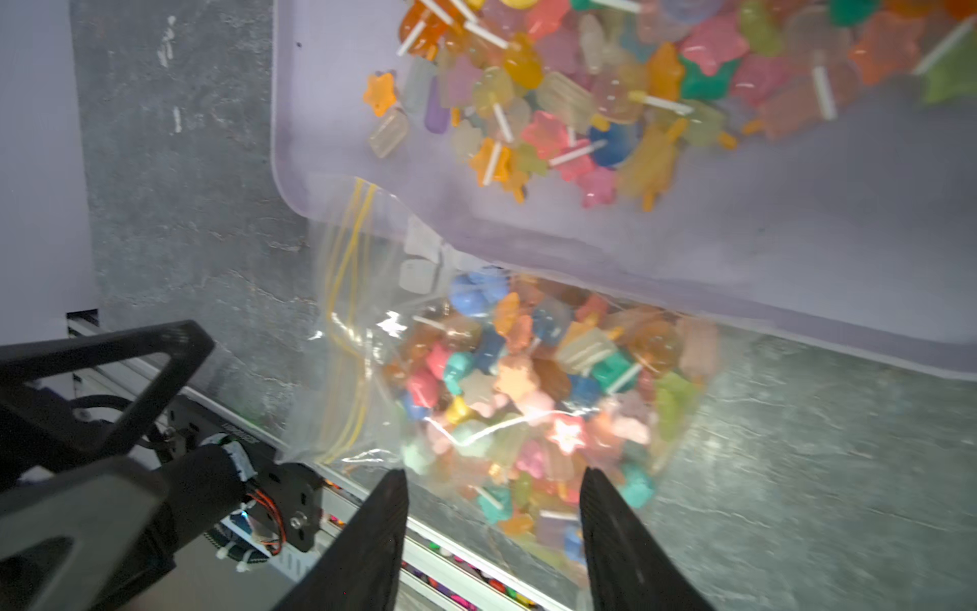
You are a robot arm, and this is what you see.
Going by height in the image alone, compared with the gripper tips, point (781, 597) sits lower.
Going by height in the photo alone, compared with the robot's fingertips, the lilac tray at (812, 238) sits higher.
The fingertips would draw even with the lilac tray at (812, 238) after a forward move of 7.6cm.
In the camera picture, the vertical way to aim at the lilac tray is up.
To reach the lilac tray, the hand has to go right.
